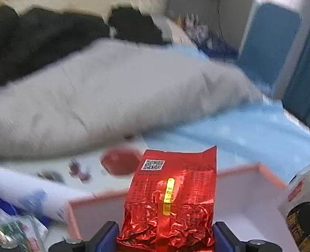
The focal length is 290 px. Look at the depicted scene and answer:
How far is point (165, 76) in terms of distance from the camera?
30.12 inches

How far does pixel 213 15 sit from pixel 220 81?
1.463 m

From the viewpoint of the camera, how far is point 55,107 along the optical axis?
0.629m

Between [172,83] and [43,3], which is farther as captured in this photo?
[43,3]

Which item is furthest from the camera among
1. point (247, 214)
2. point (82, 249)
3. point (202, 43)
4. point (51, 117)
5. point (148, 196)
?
point (202, 43)

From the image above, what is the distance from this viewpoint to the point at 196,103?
775 millimetres

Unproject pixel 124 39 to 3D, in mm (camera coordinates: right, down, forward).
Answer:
(-150, -421, 1375)

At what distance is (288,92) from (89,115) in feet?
7.430

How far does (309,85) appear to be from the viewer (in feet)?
7.344

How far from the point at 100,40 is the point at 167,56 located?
8.39 inches

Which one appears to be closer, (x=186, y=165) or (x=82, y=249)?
(x=82, y=249)

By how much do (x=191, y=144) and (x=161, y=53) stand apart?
0.369 m

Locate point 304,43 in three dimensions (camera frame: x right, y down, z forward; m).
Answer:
(1.248, -0.732, 2.182)

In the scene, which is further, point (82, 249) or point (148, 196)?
point (148, 196)

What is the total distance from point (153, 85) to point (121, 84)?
0.077 m

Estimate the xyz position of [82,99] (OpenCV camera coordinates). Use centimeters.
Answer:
(-16.5, -6.2, 65.1)

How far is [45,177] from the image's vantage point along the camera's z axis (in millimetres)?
526

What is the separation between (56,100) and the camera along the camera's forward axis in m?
0.641

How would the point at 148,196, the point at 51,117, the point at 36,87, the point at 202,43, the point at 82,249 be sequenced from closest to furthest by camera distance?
the point at 82,249 < the point at 148,196 < the point at 51,117 < the point at 36,87 < the point at 202,43

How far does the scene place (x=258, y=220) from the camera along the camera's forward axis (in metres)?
0.492

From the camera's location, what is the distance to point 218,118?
0.852m

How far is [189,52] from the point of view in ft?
4.880

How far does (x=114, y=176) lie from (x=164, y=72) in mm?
347
